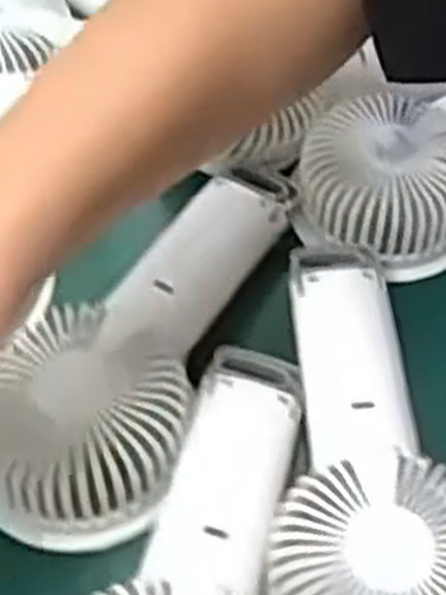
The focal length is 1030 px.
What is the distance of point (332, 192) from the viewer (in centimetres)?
45.7

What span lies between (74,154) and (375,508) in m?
0.163

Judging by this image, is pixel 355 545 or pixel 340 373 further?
pixel 340 373

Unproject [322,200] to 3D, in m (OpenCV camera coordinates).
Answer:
(0.045, -0.043, 0.459)

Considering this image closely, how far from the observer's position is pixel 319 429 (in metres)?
0.388

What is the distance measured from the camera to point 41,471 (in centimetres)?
38.3

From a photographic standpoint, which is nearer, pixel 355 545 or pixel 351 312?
pixel 355 545

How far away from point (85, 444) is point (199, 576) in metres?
0.066

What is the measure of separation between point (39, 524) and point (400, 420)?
0.138m

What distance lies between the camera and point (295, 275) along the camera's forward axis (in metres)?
0.437

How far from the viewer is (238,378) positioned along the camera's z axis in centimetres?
40.9

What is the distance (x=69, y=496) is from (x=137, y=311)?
76mm

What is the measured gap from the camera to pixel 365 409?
391mm

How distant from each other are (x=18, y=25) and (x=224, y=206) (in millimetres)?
147

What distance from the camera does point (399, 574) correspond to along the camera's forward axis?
0.349m

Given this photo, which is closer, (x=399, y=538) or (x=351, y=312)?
(x=399, y=538)

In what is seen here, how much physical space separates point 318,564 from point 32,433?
110mm

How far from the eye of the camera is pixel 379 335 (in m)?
0.414

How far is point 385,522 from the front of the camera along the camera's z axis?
1.178ft

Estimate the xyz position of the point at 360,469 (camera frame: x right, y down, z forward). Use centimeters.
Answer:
(5.0, 6.2, 37.7)

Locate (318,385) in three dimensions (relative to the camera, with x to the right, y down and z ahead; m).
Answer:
(0.037, 0.034, 0.400)
